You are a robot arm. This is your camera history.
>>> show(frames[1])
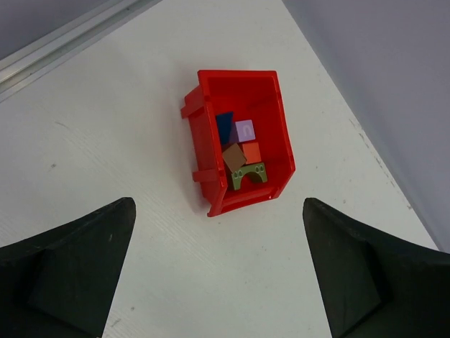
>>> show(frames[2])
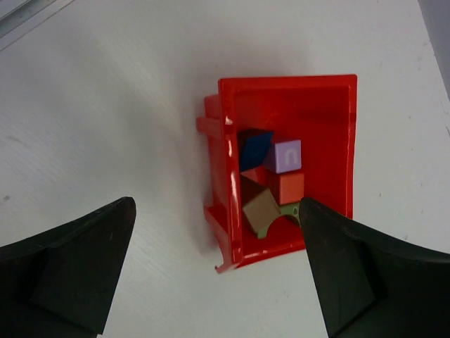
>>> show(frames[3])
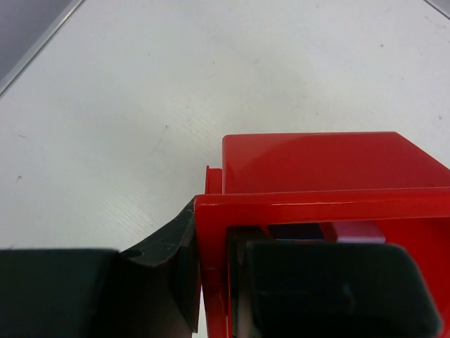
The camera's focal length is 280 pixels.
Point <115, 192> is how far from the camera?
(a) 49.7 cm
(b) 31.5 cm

b

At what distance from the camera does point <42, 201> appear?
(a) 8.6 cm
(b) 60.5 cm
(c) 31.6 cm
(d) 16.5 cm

c

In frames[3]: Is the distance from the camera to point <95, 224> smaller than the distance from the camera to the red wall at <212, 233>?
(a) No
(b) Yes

a

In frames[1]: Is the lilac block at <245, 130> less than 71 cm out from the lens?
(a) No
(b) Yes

b

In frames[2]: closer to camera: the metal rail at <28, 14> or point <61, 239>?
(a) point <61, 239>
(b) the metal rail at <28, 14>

a

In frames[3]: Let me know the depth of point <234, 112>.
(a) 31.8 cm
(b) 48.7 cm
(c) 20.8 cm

a

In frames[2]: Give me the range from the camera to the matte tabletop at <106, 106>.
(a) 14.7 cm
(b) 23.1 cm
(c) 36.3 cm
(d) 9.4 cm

b

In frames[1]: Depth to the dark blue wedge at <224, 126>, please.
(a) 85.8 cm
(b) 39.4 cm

b

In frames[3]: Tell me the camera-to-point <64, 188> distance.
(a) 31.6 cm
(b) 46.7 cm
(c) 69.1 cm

a

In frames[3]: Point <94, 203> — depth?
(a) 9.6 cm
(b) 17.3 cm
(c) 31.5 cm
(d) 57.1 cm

c

